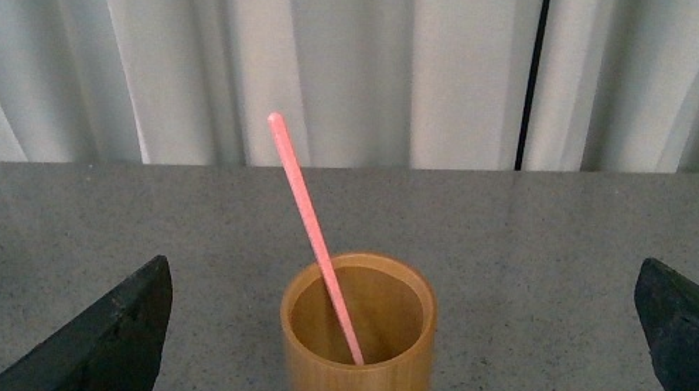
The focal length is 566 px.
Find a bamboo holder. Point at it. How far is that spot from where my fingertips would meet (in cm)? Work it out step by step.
Where the fingertips would meet: pixel (392, 273), depth ≈ 10.0 cm
Bamboo holder: pixel (360, 380), depth ≈ 26.0 cm
Ahead = object depth - fingertip depth = 26.0 - 10.0 = 16.0 cm
Right of the fingertips ≈ -0.2 cm
Down from the fingertips ≈ 8.6 cm
Straight-line distance = sqrt(ahead^2 + right^2 + down^2) = sqrt(16.0^2 + (-0.2)^2 + 8.6^2) = 18.2 cm
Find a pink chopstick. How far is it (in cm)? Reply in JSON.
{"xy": [313, 224], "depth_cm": 30.8}
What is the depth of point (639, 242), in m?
0.53
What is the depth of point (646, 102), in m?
0.60
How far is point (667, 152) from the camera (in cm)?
62.6
